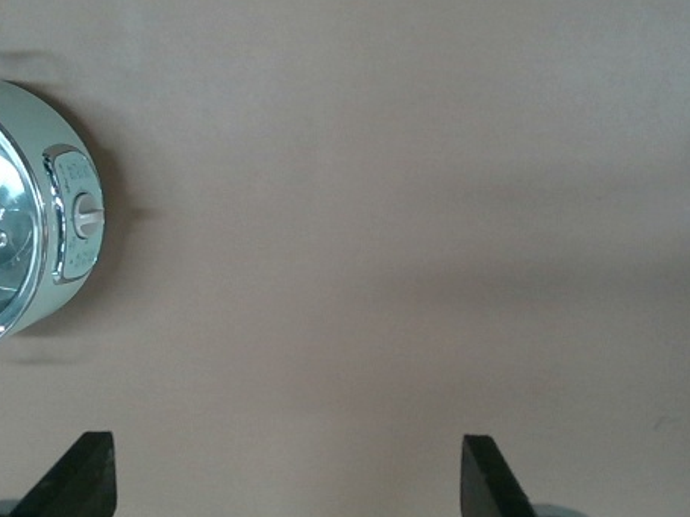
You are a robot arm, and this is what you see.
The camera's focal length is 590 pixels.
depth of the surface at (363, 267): 606 millimetres.
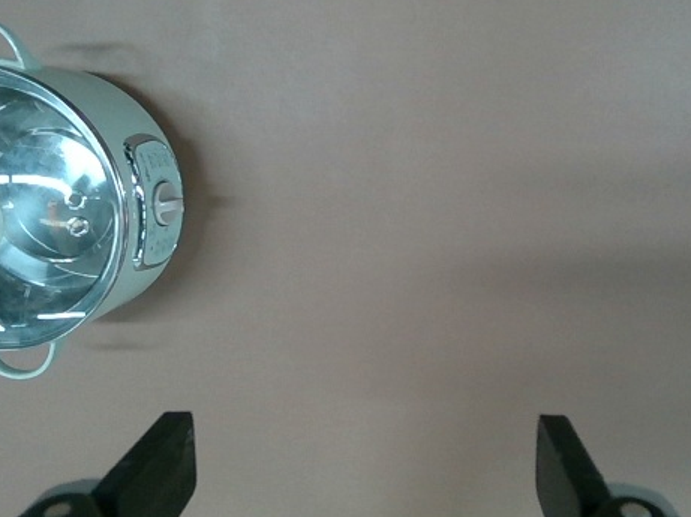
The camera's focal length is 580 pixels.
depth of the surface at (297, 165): 600 millimetres.
